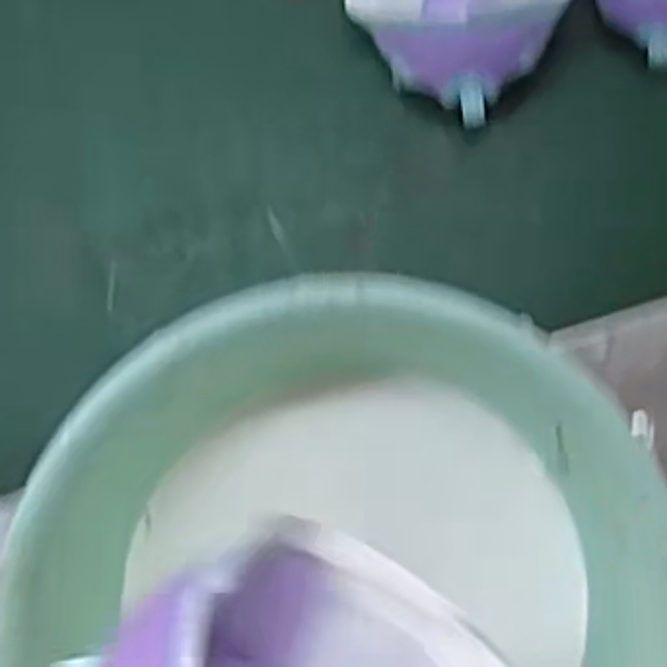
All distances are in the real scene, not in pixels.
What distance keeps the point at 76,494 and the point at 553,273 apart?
30.2 centimetres

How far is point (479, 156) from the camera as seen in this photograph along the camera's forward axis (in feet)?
2.143

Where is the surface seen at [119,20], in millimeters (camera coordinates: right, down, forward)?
(-132, -194, 678)

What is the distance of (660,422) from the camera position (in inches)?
24.55

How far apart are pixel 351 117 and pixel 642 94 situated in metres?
0.180

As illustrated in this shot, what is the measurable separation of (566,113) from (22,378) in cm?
36.1

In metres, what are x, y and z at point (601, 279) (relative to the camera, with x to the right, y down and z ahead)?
(0.162, -0.033, 0.647)

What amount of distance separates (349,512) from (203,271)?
0.171 meters

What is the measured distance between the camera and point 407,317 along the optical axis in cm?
51.5

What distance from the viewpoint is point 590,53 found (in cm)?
64.9

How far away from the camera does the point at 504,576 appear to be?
58.8cm

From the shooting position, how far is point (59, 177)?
2.218 feet

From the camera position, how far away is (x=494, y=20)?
0.602 m

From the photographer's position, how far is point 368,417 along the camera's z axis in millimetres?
591

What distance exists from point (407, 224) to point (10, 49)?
26.7 cm

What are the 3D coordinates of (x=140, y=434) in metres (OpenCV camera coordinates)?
(-0.091, 0.047, 0.534)

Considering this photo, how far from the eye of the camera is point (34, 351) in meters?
0.664
